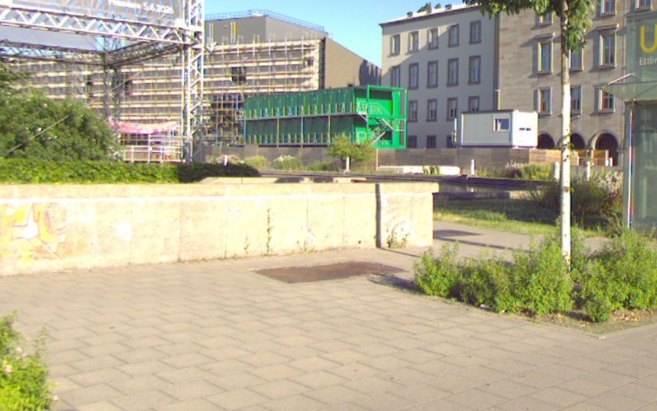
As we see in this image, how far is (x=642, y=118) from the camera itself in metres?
14.4

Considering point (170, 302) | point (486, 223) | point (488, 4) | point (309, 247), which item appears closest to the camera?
point (170, 302)

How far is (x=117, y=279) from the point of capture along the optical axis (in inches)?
329

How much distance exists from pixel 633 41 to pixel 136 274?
10.5 meters

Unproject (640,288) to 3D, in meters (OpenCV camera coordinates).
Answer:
(3.05, 0.78, 7.31)

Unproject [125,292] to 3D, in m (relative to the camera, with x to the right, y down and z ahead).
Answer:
(-1.88, 0.78, 7.68)

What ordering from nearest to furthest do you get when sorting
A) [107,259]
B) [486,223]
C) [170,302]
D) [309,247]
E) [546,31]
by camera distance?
1. [170,302]
2. [107,259]
3. [309,247]
4. [486,223]
5. [546,31]

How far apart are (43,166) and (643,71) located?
11102mm

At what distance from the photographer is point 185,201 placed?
9.79m

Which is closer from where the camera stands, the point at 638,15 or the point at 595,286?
the point at 595,286

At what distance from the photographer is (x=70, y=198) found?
904 cm

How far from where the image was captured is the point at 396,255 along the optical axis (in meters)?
10.4

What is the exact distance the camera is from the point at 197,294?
7.56m

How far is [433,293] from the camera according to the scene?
7.82 meters

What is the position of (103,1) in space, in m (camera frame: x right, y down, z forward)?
(-4.32, -3.85, 15.75)

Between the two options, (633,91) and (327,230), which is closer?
(327,230)

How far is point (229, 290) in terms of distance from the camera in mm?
7920

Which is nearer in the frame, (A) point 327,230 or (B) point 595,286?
(B) point 595,286

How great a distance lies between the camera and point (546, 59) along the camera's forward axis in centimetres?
7332

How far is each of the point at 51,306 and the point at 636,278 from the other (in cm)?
536

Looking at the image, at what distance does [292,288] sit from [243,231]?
2400mm

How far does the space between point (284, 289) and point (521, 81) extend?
70.2 meters

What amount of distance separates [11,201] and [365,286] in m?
3.85
